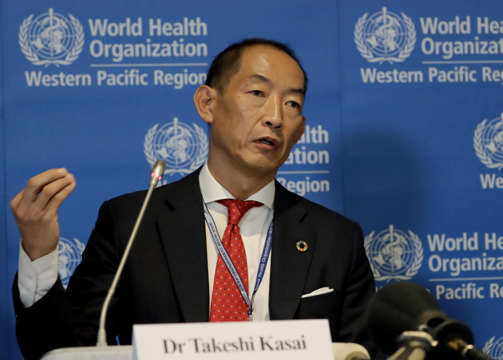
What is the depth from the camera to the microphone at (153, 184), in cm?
405.8
